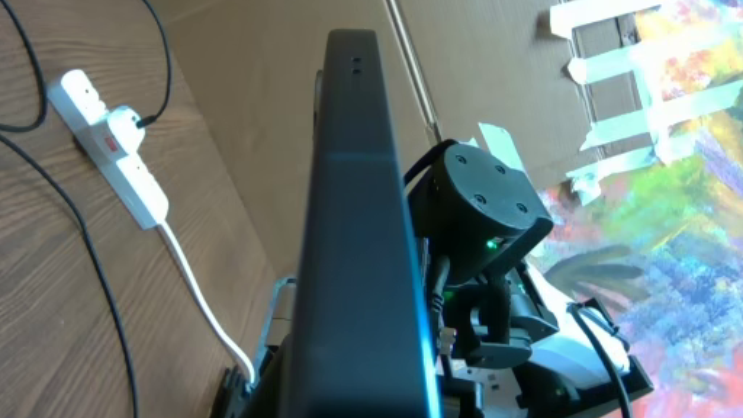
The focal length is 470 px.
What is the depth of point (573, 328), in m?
0.366
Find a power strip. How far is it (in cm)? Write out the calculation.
Position in the image: (105, 129)
Opposite edges: (68, 73), (167, 209)
Span in the image = sqrt((167 - 68)^2 + (209 - 73)^2) = 168 px
Actual span: about 19.9 cm
Distance from the camera = focal length * actual span / span in the image = 470 * 19.9 / 168 = 55.7 cm
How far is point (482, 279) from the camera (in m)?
0.280
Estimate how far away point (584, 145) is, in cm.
98.1
